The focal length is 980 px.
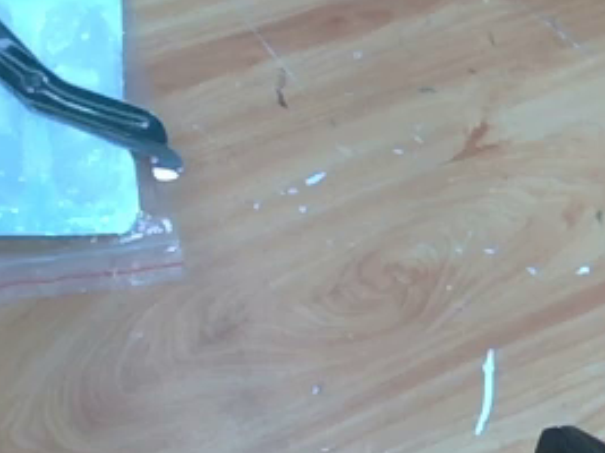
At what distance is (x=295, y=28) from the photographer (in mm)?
380

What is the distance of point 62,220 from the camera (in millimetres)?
323

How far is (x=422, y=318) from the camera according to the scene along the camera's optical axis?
37.7 centimetres

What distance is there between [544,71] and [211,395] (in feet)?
0.666

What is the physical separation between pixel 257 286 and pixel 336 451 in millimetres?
67

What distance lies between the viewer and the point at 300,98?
0.375 meters

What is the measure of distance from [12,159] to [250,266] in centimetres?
9.1

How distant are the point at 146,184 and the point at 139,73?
0.133ft

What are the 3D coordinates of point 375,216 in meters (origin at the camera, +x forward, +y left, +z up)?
(0.378, -0.027, 0.003)

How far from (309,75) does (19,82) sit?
0.111 metres

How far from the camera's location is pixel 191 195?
0.348 m

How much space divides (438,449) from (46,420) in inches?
5.85

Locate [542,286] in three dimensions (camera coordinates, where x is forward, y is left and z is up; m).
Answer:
(0.404, -0.098, -0.025)

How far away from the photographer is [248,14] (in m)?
0.373

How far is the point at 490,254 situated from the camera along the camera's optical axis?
0.397 m

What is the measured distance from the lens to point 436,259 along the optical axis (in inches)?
15.17

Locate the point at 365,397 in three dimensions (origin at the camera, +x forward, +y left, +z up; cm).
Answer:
(36.1, -2.3, -6.4)

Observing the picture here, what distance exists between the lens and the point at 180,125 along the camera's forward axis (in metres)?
0.352
